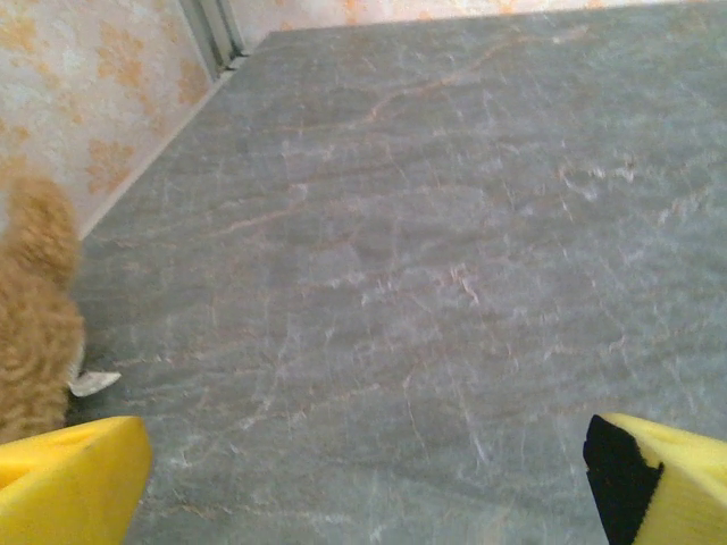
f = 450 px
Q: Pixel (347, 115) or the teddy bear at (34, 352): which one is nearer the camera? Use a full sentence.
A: Out of pixel (347, 115) and the teddy bear at (34, 352), closest to the camera is the teddy bear at (34, 352).
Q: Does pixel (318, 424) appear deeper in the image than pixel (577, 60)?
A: No
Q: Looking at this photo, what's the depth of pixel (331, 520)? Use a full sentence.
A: The camera sees pixel (331, 520) at a depth of 14.5 centimetres.
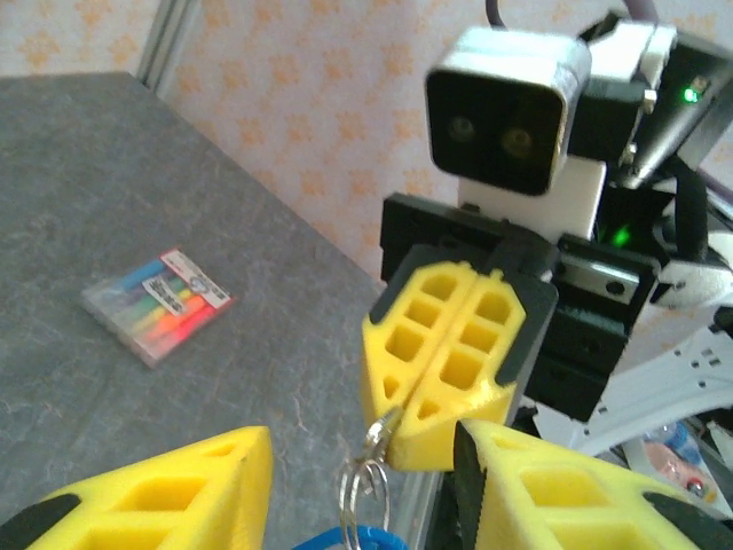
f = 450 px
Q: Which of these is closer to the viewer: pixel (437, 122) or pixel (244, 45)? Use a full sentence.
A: Between pixel (437, 122) and pixel (244, 45), the one more in the foreground is pixel (437, 122).
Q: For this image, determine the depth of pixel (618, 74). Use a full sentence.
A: The camera depth at pixel (618, 74) is 12.4 centimetres.
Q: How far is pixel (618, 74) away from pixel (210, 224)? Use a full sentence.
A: A straight line from pixel (618, 74) to pixel (210, 224) would be 56.7 centimetres long.
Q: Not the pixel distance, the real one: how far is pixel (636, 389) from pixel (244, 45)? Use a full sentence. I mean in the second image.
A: Between pixel (636, 389) and pixel (244, 45), the distance is 73.3 centimetres.
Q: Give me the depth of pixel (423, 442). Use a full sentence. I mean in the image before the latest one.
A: Along the camera's viewing axis, pixel (423, 442) is 15.6 centimetres out.
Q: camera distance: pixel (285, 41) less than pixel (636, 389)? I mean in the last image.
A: No
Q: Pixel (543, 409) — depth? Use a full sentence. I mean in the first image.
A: By my estimate, pixel (543, 409) is 15.7 centimetres from the camera.
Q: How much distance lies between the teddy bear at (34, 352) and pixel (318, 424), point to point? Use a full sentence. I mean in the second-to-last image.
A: Measured in 3D, the distance from the teddy bear at (34, 352) to pixel (318, 424) is 10.5 centimetres.
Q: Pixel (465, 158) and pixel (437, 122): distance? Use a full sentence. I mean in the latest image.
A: Pixel (465, 158) and pixel (437, 122) sit about 1.5 centimetres from each other.
